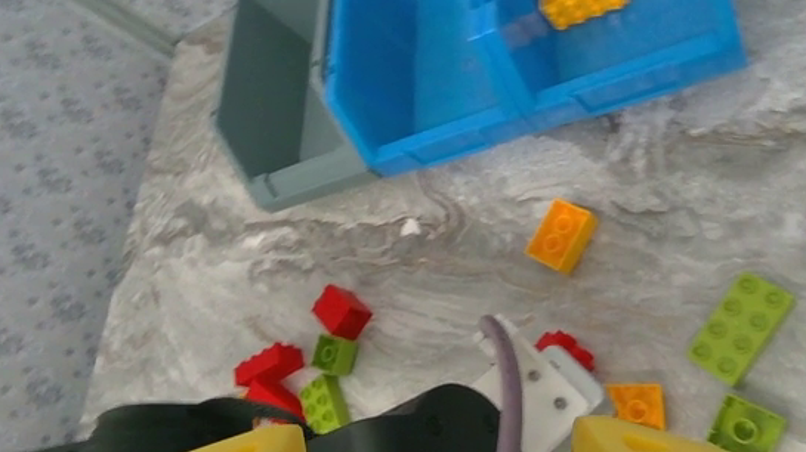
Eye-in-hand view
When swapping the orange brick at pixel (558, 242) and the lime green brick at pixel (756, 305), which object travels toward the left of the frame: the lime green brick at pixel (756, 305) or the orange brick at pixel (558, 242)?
the lime green brick
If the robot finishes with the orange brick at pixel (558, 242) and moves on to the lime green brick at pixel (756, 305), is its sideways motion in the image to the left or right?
right
